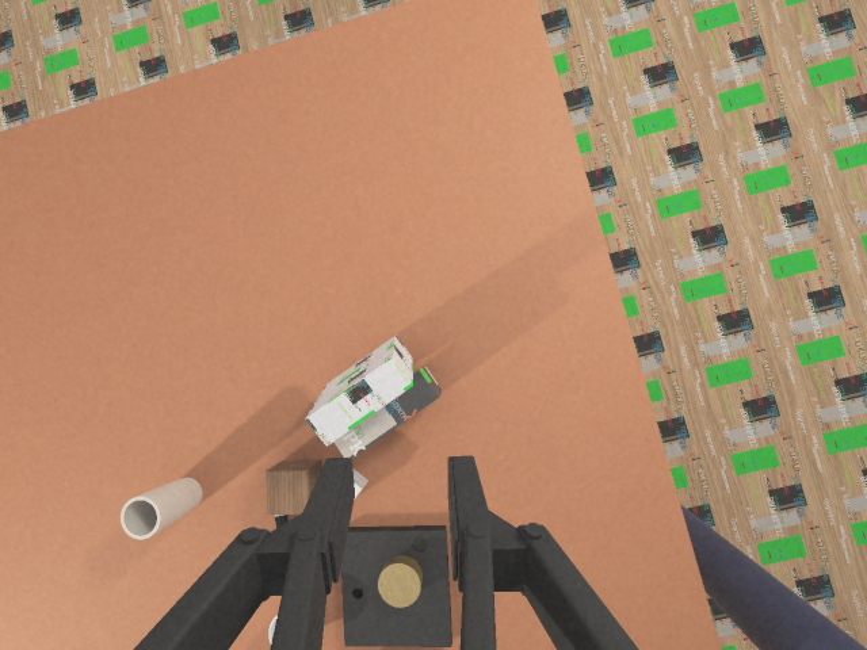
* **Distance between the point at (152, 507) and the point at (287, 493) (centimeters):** 16.6
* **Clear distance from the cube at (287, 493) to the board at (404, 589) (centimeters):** 4.0
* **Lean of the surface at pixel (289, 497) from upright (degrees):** 90
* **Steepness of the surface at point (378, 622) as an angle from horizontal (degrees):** 0
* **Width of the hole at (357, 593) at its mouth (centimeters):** 1.3
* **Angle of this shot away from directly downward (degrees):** 6
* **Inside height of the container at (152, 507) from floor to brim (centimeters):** 7.8
